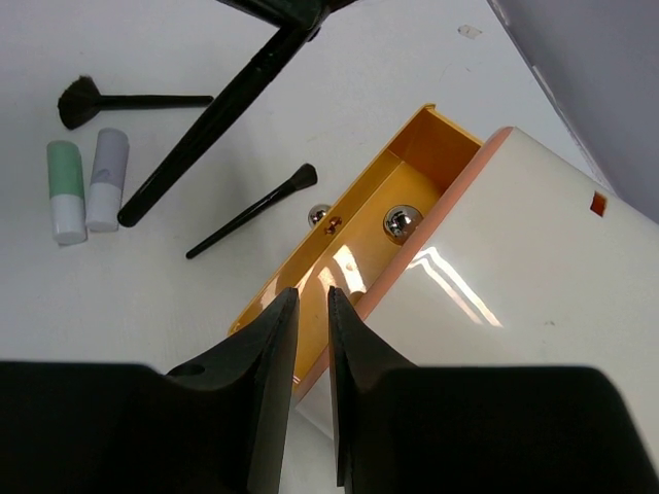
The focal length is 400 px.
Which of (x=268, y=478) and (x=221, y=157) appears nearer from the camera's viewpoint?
(x=268, y=478)

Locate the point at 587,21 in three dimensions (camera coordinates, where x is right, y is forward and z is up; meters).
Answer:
(0.306, 0.473, 0.276)

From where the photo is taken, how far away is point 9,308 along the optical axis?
40.9 centimetres

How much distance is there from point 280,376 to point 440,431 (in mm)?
71

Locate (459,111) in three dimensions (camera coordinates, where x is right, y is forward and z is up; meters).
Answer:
(0.166, 0.513, 0.181)

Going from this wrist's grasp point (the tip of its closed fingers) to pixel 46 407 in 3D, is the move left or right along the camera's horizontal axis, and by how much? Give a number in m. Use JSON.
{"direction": "left", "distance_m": 0.016}

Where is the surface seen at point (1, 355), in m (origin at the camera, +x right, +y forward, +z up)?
(-0.323, 0.393, -0.101)

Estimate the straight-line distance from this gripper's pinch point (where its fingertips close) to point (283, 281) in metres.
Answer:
0.121

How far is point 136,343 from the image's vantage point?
40.1 cm

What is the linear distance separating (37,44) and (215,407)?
26.63 inches

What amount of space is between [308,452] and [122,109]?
452mm

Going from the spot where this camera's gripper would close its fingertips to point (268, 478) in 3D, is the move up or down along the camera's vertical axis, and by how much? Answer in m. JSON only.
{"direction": "down", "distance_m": 0.029}

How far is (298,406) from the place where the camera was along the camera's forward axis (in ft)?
0.690

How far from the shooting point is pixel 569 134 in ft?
1.666

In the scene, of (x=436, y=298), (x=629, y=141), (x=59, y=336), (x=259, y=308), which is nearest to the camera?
(x=436, y=298)

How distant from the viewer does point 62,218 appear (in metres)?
0.416

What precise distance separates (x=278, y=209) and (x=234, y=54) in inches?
9.34

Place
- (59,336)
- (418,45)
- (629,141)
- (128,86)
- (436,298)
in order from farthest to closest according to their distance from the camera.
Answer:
(418,45) > (128,86) > (629,141) > (59,336) > (436,298)

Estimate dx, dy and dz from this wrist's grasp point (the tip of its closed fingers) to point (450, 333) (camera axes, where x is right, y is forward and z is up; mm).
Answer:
(57, 21, -18)

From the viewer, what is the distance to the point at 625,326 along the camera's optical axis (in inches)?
6.68

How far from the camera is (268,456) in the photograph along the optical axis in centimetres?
7.9

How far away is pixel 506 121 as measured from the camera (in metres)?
0.510

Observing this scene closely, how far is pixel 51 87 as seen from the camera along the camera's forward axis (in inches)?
19.82

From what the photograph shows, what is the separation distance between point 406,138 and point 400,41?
0.316m

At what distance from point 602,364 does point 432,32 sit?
0.529 meters

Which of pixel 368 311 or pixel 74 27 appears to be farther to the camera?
pixel 74 27

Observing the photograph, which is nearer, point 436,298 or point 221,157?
point 436,298
